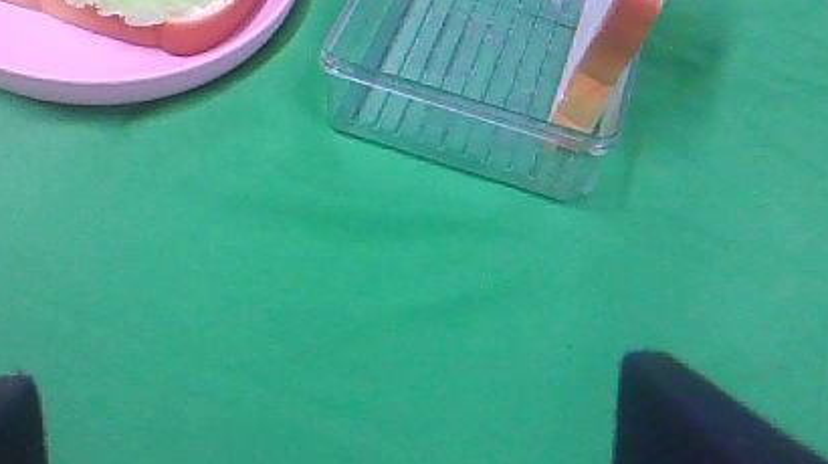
Operator: What is the separation between the fingertips and the plate at (23,51)? No need to be exact.
Robot: 40 centimeters
